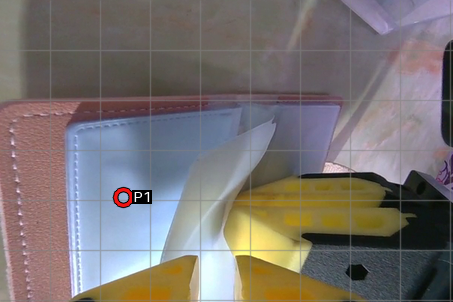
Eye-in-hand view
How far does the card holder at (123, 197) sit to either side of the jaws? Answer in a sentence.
The arm's lateral step to align the jaws with the card holder at (123, 197) is 0.029 m to the left.
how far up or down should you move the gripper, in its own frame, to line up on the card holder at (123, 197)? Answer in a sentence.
From the hand camera's perspective, the card holder at (123, 197) is offset from the gripper centerline by 0.018 m up.
